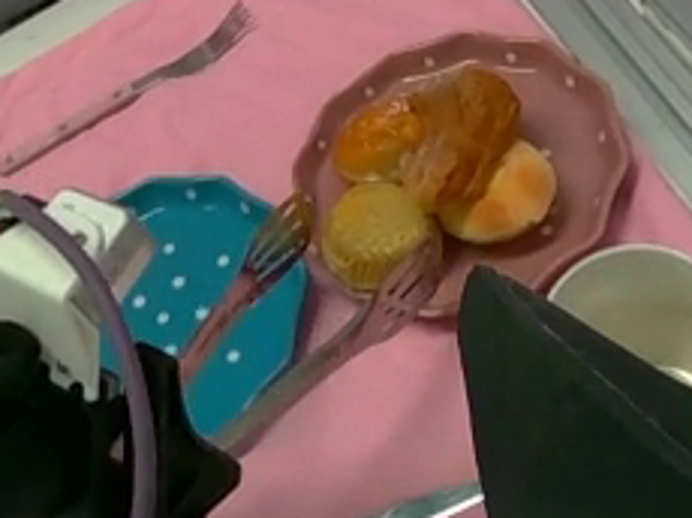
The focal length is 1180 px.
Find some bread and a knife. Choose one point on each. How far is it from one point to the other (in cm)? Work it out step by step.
Bread: pixel (371, 230), depth ≈ 65.4 cm
Knife: pixel (413, 516), depth ≈ 60.3 cm
Gap across the image ≈ 14.5 cm
Depth gap = 65.4 - 60.3 = 5.1 cm
Straight-line distance = √(gap across the image² + depth gap²) = √(14.5² + 5.1²) = 15.4 cm
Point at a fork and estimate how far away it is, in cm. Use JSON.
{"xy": [239, 19], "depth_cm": 84.9}
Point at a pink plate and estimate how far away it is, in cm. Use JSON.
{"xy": [573, 121], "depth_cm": 68.3}
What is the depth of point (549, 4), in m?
0.781
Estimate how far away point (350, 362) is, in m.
0.666
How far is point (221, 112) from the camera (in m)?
0.806
